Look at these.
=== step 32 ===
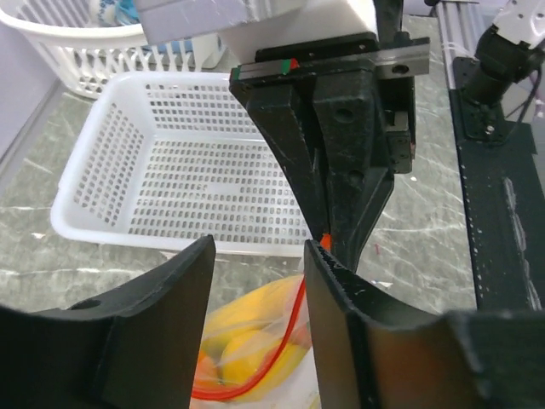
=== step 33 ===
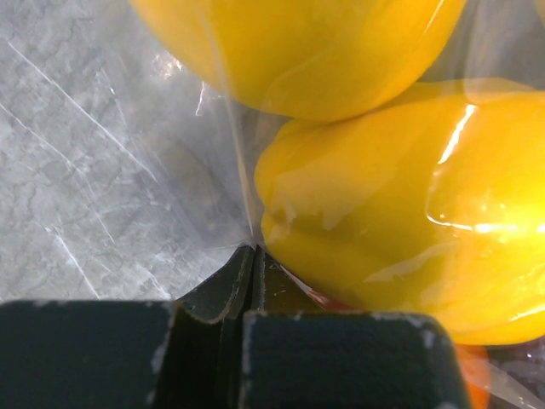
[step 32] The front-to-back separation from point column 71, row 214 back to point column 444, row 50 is two hundred sixty millimetres.
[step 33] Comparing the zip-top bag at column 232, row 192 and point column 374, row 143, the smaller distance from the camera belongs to point column 374, row 143.
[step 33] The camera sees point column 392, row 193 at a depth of ninety-six millimetres.
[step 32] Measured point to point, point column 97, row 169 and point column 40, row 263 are one hundred fifty-seven millimetres apart.
